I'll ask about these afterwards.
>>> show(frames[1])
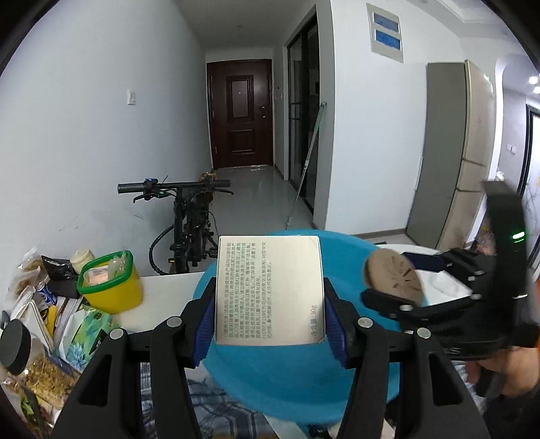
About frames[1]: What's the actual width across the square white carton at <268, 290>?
About 54 millimeters

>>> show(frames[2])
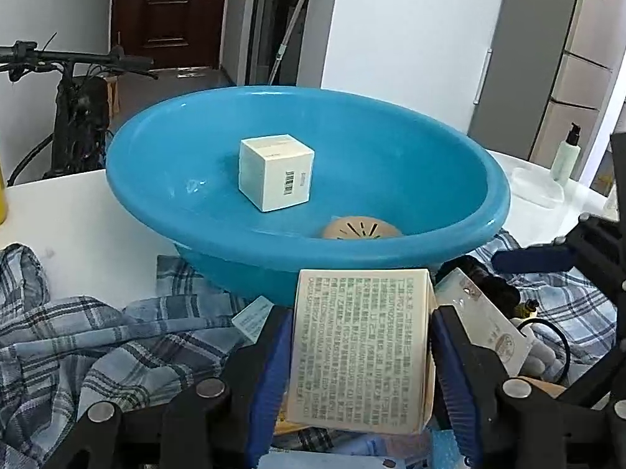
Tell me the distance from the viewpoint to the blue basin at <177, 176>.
About 347 millimeters

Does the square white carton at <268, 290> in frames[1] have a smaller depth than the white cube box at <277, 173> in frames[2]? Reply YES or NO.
YES

